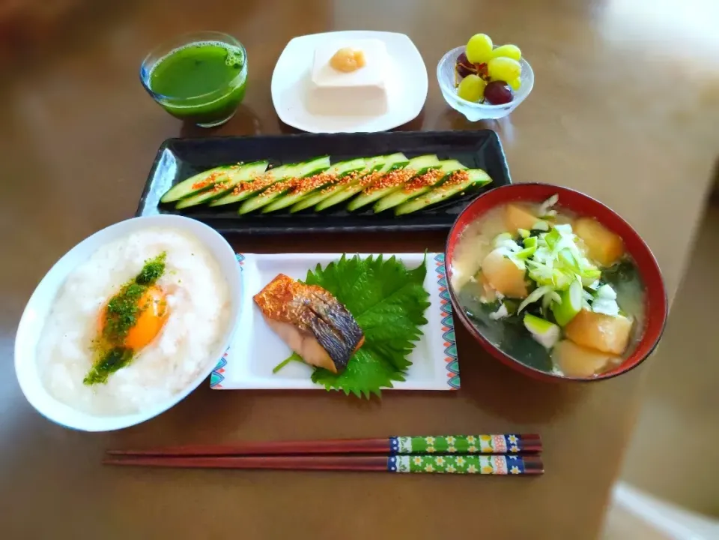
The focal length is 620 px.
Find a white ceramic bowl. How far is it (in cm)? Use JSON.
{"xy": [58, 280], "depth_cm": 32.8}
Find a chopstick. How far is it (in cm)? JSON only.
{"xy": [351, 463], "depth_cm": 29.6}
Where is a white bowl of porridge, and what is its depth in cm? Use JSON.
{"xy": [127, 323], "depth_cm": 30.8}
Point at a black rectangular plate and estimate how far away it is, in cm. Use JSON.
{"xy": [318, 145], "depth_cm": 42.5}
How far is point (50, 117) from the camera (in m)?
0.467
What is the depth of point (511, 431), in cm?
30.7
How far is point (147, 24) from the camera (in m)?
0.537
